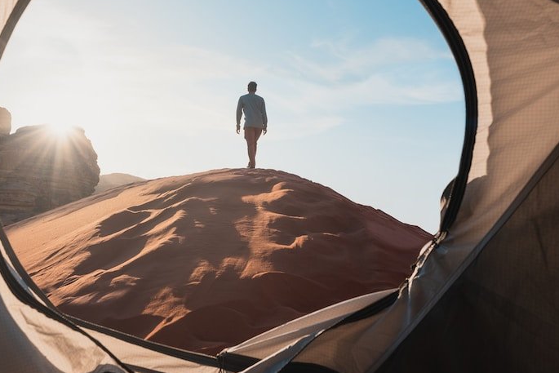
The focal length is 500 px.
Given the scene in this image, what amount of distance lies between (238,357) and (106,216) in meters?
4.73

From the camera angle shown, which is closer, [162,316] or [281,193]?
[162,316]

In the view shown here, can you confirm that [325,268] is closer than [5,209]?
Yes

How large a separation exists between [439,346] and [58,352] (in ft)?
5.11

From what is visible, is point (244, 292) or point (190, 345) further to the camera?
point (244, 292)

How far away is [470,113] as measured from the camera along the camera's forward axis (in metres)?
2.40

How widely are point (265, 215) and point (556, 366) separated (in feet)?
13.5

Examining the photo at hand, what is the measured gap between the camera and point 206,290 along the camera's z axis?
12.7 feet

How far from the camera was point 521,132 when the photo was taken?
2196mm

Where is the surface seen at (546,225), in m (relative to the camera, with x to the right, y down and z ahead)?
(0.99, 0.12, 2.16)

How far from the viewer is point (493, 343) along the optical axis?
7.41 ft

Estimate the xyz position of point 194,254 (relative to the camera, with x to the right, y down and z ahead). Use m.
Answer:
(-0.84, 0.60, 4.78)

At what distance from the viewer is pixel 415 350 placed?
2.26m

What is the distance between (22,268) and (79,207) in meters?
8.09

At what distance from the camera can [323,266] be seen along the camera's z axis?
4627 millimetres

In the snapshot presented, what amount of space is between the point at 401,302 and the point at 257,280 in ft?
6.01

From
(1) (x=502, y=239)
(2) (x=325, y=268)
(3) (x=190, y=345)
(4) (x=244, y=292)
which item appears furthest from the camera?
(2) (x=325, y=268)

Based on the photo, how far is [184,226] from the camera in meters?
5.73

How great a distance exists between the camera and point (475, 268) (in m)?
2.28

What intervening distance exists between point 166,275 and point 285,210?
2.45m

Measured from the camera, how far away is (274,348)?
2.76 meters

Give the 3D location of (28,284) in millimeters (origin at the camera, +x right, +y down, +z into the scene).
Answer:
(-1177, 445, 2260)

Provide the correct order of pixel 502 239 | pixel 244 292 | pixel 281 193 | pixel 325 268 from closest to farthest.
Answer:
pixel 502 239
pixel 244 292
pixel 325 268
pixel 281 193
